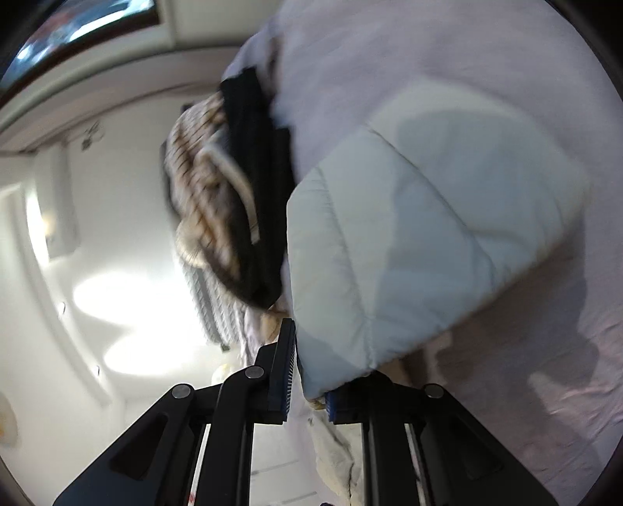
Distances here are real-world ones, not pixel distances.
<question>Say how far the spot at pixel (219,159) is from the spot at pixel (127,169). Round it.</question>
<answer>155 centimeters</answer>
<question>From the camera's point of view, how much farther is the spot at pixel (127,169) than the spot at pixel (426,313)? Round it.</question>
<answer>123 centimeters</answer>
<question>Let me know the depth of the spot at pixel (214,85). Round it.</question>
<answer>131 centimeters</answer>
<question>Which of the spot at pixel (361,122) and the spot at pixel (219,159) is at the greater distance from the camera?</question>
<answer>the spot at pixel (219,159)</answer>
<question>Which of these is closer to the viewer: the spot at pixel (362,90) or the spot at pixel (261,383)?</question>
<answer>the spot at pixel (261,383)</answer>
